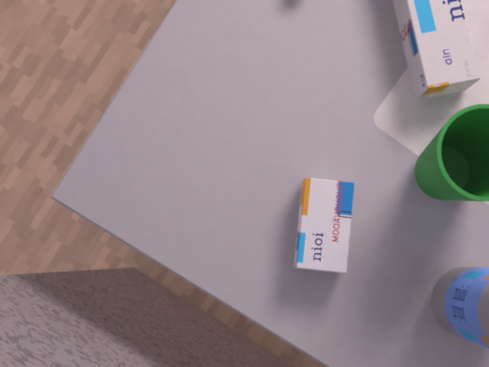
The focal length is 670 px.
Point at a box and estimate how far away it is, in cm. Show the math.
Pixel: (324, 225)
Opposite edges: (319, 270), (328, 180)
Size in pixels = √((328 − 319)² + (270 − 180)²) = 90 px
True size ≈ 7.3 cm
Depth = focal length × true size / size in pixels = 670 × 7.3 / 90 = 54.3 cm
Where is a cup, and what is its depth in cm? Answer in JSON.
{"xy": [458, 158], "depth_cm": 57.8}
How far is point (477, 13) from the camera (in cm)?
59.7
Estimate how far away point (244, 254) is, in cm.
57.3
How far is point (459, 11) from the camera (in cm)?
55.7
